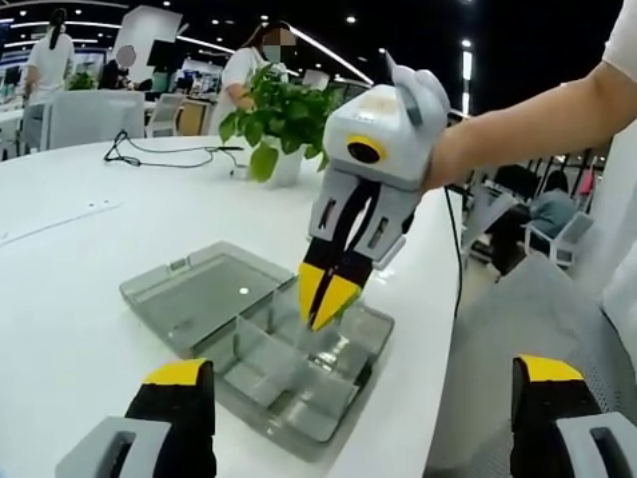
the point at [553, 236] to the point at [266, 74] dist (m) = 2.379
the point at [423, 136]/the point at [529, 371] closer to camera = point at [529, 371]
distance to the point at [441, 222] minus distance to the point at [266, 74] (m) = 0.193
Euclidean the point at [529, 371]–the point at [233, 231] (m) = 0.440
